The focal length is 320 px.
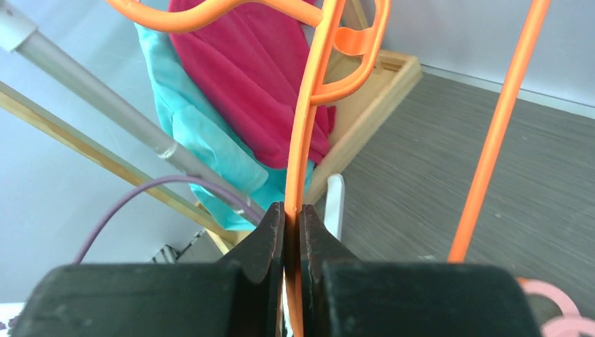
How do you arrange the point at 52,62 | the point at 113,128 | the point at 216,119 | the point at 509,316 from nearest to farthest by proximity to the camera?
the point at 509,316
the point at 52,62
the point at 216,119
the point at 113,128

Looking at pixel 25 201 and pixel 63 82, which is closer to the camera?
pixel 63 82

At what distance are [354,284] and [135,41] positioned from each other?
0.66 metres

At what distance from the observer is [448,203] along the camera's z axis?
0.52 meters

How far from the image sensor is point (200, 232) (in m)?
0.81

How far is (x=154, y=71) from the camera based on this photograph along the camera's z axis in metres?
0.32

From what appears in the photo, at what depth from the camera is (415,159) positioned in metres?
0.59

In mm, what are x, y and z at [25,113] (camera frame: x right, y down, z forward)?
(-336, -68, 386)

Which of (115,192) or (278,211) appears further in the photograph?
(115,192)

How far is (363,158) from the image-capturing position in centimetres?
65.3

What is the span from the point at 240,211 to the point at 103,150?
25.5 cm

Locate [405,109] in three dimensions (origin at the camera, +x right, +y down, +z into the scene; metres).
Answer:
(0.230, -0.126, 0.668)

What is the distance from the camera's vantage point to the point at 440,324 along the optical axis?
0.03 metres

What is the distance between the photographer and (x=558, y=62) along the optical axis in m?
0.49

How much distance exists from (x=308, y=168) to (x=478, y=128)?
31.5cm

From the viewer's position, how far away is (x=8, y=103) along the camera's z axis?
374mm

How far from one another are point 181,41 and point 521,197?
0.52 meters

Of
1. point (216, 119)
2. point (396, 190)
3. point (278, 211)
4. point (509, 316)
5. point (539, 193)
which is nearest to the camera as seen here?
point (509, 316)

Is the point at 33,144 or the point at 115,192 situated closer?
the point at 33,144

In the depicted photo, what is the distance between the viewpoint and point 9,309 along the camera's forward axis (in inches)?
11.77

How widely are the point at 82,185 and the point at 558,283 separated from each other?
812 millimetres

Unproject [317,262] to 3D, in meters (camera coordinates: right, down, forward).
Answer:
(0.005, 0.023, 0.077)

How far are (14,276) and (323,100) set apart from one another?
812mm
